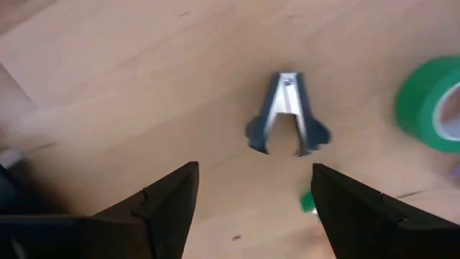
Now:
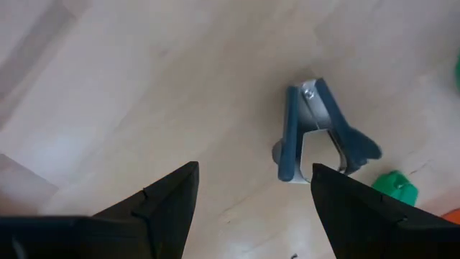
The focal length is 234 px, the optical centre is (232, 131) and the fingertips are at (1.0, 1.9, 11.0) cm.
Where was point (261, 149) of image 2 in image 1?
[235, 123]
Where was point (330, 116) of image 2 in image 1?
[300, 104]
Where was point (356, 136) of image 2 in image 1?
[317, 125]
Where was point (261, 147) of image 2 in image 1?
[236, 121]
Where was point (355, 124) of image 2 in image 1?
[318, 116]
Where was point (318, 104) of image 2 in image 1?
[294, 94]
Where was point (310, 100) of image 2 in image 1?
[289, 88]
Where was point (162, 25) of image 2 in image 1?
out of view
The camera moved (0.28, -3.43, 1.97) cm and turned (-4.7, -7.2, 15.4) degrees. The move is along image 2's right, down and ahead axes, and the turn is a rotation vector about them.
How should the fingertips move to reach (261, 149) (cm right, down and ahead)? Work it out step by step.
Match in image 1: (235, 123)
Lens distortion: small
Corrected for the turn = (235, 123) rotated by (4.7, 7.2, -15.4) degrees = (260, 99)
Shift in y = 99 - 149 = -50 px
Pixels from centre = 99 - 131 = -32 px
Depth = (focal length · move down - pixels from centre · move ahead) / shift = (234 · (-3.43) - (-32) · 1.97) / (-50) = (-802.62 - (-63.04)) / (-50) = -739.58 / (-50) = 14.8 cm
Right of the camera = (x - centre x) · depth / focal length = (261 - 232) · 14.8 / 234 = 1.8 cm
Down from the camera = (y - centre y) · depth / focal length = (149 - 131) · 14.8 / 234 = 1.1 cm
Offset = (right, down, depth) - fingertips = (1.8, 1.1, 14.8) - (1.0, 1.9, 11.0) = (0.8, -0.8, 3.8) cm
Would closing now pinch that exact spot? no
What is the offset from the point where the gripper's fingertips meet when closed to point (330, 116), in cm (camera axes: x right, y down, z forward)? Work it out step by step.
Match in image 1: (300, 104)
Lens distortion: small
Corrected for the turn = (300, 104) rotated by (4.7, 7.2, -15.4) degrees = (321, 61)
Shift in y = 61 - 116 = -55 px
Pixels from centre = 61 - 131 = -70 px
Depth = (focal length · move down - pixels from centre · move ahead) / shift = (234 · (-3.43) - (-70) · 1.97) / (-55) = (-802.62 - (-137.9)) / (-55) = -664.72 / (-55) = 12.1 cm
Right of the camera = (x - centre x) · depth / focal length = (330 - 232) · 12.1 / 234 = 5.1 cm
Down from the camera = (y - centre y) · depth / focal length = (116 - 131) · 12.1 / 234 = -0.8 cm
Offset = (right, down, depth) - fingertips = (5.1, -0.8, 12.1) - (1.0, 1.9, 11.0) = (4.1, -2.7, 1.1) cm
Would closing now pinch that exact spot? no
